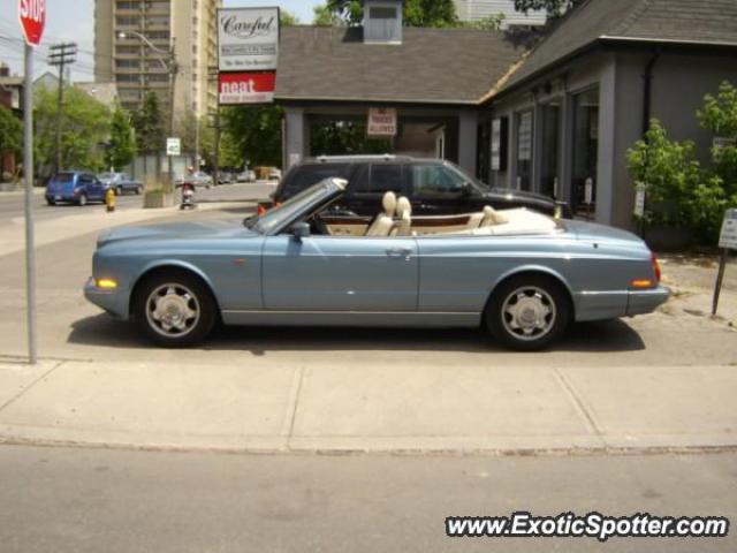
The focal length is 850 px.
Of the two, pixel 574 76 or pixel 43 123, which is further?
pixel 43 123

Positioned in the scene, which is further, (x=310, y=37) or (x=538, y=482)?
(x=310, y=37)

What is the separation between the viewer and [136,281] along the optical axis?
23.7 ft

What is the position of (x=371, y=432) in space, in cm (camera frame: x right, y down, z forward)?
(2, 99, 534)

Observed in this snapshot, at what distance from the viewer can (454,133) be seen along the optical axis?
95.6 feet

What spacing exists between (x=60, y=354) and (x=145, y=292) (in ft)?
2.86

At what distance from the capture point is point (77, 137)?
68.5 metres

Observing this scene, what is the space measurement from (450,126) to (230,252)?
22.2 metres

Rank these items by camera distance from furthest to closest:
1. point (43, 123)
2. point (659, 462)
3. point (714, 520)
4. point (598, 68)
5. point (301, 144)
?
1. point (43, 123)
2. point (301, 144)
3. point (598, 68)
4. point (659, 462)
5. point (714, 520)

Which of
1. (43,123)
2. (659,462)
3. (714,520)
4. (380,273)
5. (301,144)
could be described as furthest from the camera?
(43,123)

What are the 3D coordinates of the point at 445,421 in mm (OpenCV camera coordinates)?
(500, 943, 5523)

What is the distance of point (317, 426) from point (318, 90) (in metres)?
19.3

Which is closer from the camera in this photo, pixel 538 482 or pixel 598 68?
pixel 538 482

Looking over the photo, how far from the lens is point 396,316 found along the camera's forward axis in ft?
23.7

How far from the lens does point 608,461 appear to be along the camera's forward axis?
4.96 meters

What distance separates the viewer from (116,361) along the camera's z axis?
6.89 metres

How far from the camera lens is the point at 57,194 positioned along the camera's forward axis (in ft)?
122

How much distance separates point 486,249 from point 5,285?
22.5 ft

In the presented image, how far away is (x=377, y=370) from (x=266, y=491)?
7.29 ft

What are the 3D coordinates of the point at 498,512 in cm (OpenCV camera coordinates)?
(64, 117, 420)

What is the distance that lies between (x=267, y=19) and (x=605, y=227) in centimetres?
2337

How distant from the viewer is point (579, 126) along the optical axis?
55.4 ft

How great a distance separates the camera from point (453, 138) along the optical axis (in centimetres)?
2925
